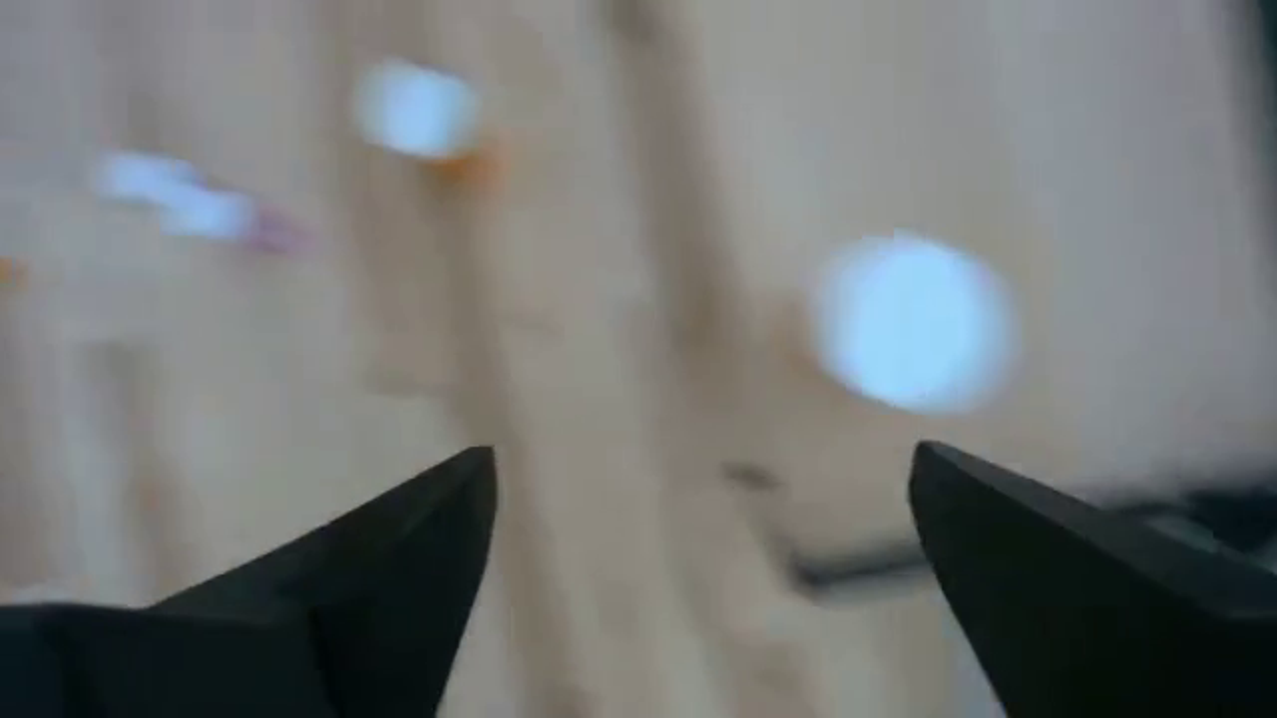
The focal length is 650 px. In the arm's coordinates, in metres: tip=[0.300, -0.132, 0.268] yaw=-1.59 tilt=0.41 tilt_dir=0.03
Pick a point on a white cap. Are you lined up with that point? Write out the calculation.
White cap: pixel (414, 102)
Spot straight below the gripper: (673, 413)
Gap right in the image ≈ -0.130 m
Gap up in the image ≈ 0.158 m
Image right, in the arm's axes = (cos(yaw), sin(yaw)) = (cos(-1.59), sin(-1.59)) = (-0.019, -1.000)
Image up, in the arm's axes = (-sin(yaw), cos(yaw)) = (1.000, -0.019)
Move = gap right × image right + gap up × image up = -0.130 × (-0.019, -1.000) + 0.158 × (1.000, -0.019) = (0.160, 0.127) m
Target = tip + move = (0.300, -0.132) + (0.160, 0.127) = (0.460, -0.005) m
Distance to move = √(0.160² + 0.127²) = 0.204 m
Lined up (within 0.02 m)? 0.204 ≥ 0.02, so no
